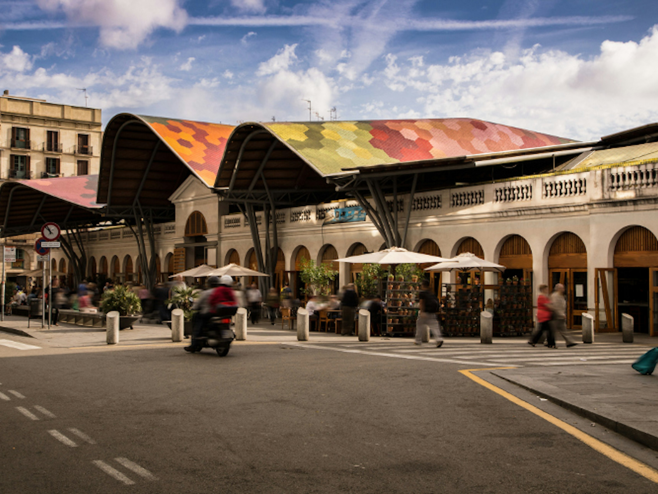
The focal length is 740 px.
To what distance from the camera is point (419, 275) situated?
2509 cm

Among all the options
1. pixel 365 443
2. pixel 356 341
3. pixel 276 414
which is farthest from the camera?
pixel 356 341

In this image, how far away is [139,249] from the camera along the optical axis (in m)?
50.5

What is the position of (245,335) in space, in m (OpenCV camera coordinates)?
(-2.41, 2.56, 21.27)

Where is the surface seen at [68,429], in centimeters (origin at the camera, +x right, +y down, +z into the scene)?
(-278, 195, 781)

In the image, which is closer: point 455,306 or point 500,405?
point 500,405

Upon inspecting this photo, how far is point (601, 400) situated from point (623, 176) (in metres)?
14.0

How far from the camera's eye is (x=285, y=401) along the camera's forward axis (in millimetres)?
9618

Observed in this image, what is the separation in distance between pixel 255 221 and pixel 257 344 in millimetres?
17974

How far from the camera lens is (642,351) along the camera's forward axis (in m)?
17.0

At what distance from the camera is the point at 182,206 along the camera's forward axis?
45389 millimetres

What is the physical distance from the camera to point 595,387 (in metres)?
10.3

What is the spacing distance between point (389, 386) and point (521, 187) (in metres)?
15.4

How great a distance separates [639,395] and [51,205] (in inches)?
2112

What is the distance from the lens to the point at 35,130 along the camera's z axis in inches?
2911

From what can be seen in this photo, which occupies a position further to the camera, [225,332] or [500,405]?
[225,332]

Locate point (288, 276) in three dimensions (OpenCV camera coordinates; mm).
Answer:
(-2030, 1480, 37071)

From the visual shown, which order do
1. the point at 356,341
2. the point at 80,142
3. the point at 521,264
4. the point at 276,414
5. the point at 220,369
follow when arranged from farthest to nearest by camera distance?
1. the point at 80,142
2. the point at 521,264
3. the point at 356,341
4. the point at 220,369
5. the point at 276,414

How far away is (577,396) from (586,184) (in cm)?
1451

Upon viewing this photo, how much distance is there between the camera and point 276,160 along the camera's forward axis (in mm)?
36064

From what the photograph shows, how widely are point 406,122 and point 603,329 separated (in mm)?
18181

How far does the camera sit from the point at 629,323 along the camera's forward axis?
763 inches

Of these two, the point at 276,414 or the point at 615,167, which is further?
the point at 615,167
